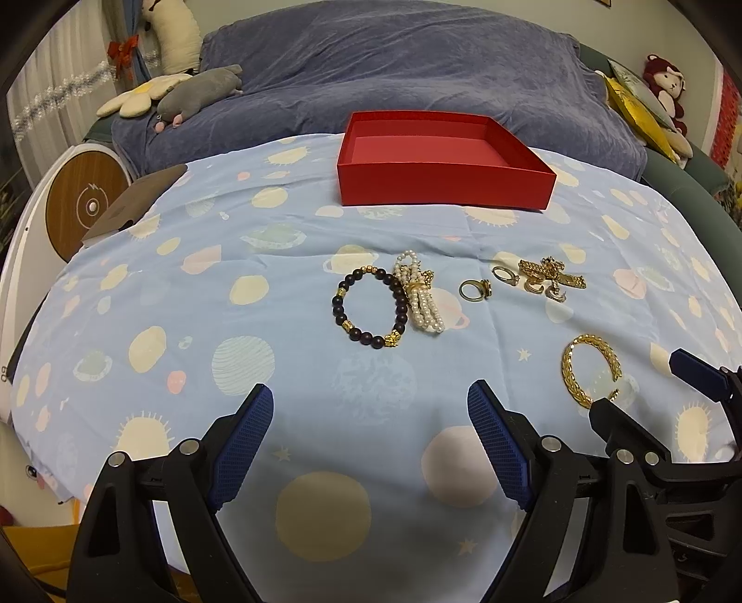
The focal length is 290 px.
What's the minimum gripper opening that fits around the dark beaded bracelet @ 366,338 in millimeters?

around 57 mm

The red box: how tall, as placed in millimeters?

around 49 mm

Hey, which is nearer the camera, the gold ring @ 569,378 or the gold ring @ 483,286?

the gold ring @ 569,378

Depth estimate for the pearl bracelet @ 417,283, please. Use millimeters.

around 206 mm

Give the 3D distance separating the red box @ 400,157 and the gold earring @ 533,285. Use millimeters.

around 269 mm

